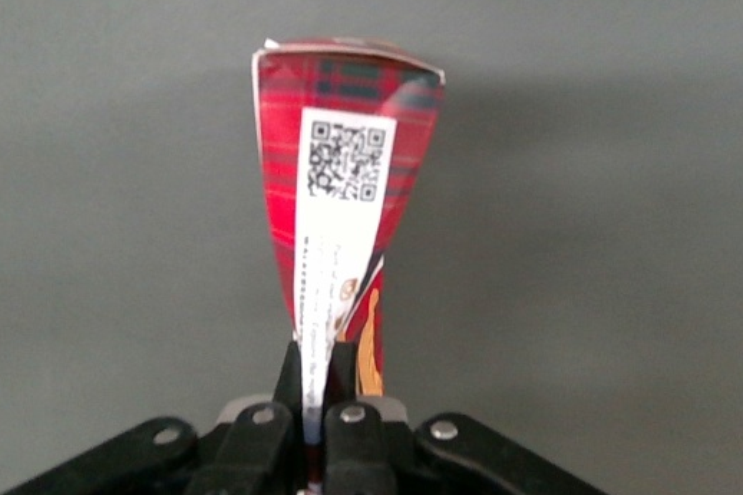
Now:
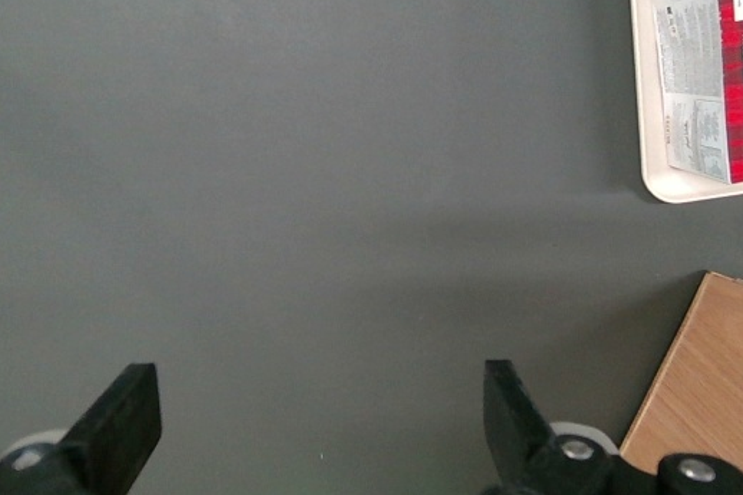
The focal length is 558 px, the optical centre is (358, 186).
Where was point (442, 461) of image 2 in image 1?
out of view
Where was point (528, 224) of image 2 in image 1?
[639, 425]
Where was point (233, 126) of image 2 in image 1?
[102, 301]
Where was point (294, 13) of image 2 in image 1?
[188, 93]
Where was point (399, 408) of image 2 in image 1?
out of view
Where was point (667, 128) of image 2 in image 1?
out of view
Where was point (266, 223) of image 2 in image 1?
hidden
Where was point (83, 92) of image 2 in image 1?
out of view
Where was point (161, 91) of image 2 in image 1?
out of view
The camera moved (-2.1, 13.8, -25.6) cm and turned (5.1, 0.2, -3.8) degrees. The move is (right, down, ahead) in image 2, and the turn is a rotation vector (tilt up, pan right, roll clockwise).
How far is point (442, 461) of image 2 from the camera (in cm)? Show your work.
In image 1: out of view, so can't triangulate
Estimated depth ≈ 61.6 cm
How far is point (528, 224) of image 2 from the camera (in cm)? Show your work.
In image 1: (639, 425)
Lens distortion: small
Without the rotation = (639, 425) rotated by (-5.1, -0.2, 3.8) degrees = (630, 505)
Disparity in y = 505 - 224 = 281 px
Pixels from centre = 505 - 186 = 319 px
Depth = (focal length * move down - pixels from centre * move ahead) / disparity = (558 * 13.8 - 319 * (-25.6)) / 281 = (7700.4 - (-8166.4)) / 281 = 15866.8 / 281 = 56.5 cm
